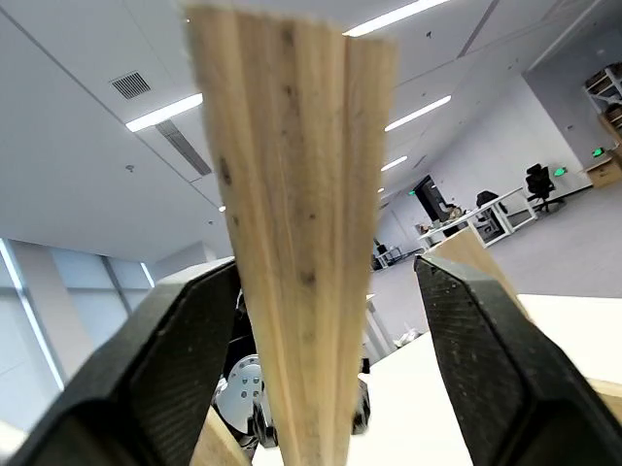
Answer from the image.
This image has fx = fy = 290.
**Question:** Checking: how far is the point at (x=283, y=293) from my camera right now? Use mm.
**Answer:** The depth is 78 mm.

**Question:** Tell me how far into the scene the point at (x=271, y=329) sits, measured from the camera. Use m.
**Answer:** I'd say 0.086 m.

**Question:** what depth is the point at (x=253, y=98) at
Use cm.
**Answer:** 6.6 cm.

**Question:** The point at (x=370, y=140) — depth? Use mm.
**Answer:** 72 mm from the camera.

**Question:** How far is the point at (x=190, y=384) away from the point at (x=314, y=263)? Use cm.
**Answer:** roughly 4.1 cm

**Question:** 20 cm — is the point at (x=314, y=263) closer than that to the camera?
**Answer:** yes

